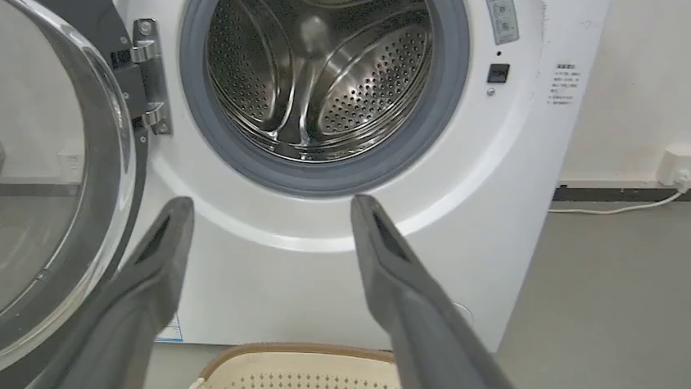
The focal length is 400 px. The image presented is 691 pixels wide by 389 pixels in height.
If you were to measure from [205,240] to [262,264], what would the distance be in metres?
0.089

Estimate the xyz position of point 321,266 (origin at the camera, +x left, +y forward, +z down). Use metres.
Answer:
(0.038, 0.584, 0.105)

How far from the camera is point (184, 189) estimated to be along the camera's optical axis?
1.701 feet

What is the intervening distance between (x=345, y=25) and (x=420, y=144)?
375 mm

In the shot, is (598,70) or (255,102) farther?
(598,70)

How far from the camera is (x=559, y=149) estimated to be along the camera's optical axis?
52.0 cm

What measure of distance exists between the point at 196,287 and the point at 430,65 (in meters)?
0.454

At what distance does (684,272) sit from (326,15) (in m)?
0.945

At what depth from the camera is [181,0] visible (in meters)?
0.417

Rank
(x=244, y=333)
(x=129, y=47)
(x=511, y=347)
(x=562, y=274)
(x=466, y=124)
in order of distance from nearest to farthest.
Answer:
1. (x=129, y=47)
2. (x=466, y=124)
3. (x=244, y=333)
4. (x=511, y=347)
5. (x=562, y=274)

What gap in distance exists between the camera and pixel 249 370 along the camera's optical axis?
52.4 cm

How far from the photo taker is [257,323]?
0.634 metres

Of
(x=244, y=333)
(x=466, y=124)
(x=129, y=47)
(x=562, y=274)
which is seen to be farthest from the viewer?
(x=562, y=274)

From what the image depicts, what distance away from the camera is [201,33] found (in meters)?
0.434

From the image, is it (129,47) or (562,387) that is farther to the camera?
(562,387)

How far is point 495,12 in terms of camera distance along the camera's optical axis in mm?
455

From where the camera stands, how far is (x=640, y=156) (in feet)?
3.773

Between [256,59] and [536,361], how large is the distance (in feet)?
2.424

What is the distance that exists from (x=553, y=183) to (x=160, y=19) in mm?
519

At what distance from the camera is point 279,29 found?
0.759m

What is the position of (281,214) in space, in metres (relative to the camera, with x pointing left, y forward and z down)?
(0.093, 0.557, 0.028)

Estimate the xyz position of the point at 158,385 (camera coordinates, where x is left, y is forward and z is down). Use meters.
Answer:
(0.301, 0.607, 0.309)

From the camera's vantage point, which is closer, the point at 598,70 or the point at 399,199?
the point at 399,199
